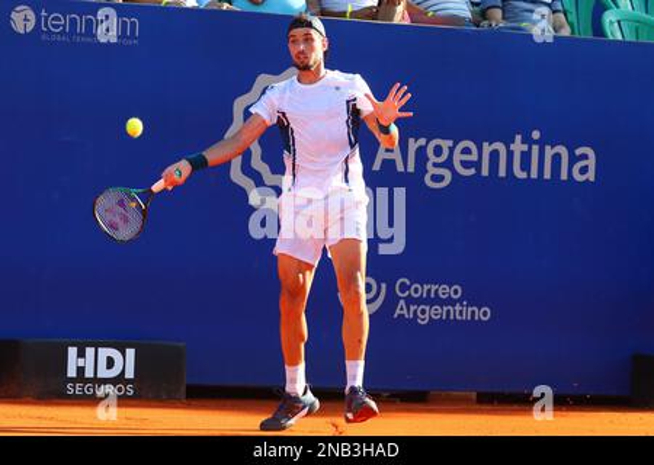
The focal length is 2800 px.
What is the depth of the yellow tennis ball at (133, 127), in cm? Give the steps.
Edge pixels: (134, 116), (134, 138)
True size ≈ 10.9 cm
Size in pixels = 138 - 116 = 22 px
Distance from the camera = focal length × true size / size in pixels = 2800 × 10.9 / 22 = 1387.3 cm
